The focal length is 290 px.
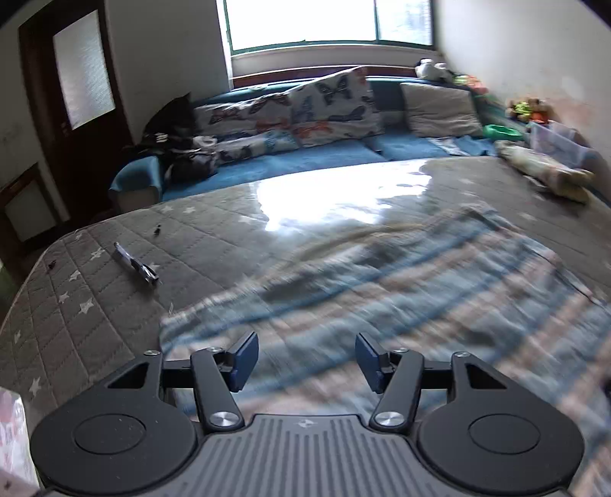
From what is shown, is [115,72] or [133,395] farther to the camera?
[115,72]

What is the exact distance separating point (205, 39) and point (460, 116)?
1819 mm

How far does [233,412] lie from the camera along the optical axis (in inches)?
2.46

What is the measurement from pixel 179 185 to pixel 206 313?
4.095ft

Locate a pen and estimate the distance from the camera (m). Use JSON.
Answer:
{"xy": [136, 263], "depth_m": 0.303}

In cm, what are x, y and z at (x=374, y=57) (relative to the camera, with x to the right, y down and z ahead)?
(60.5, -190.7, 200.5)

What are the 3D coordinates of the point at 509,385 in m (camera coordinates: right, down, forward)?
(0.058, 0.034, 0.061)

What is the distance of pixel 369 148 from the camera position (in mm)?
1453

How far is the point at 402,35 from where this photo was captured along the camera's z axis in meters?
1.968

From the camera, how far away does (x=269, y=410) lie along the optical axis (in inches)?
6.75

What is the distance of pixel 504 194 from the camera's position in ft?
1.215

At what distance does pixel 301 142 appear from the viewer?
1.543m

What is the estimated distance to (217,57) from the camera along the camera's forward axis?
4.621 ft

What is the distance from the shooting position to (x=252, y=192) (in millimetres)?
424

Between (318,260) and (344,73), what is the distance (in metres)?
1.713

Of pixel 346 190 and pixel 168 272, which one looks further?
pixel 346 190

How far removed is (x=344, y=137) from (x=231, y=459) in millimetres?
1754

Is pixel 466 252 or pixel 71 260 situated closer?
pixel 466 252
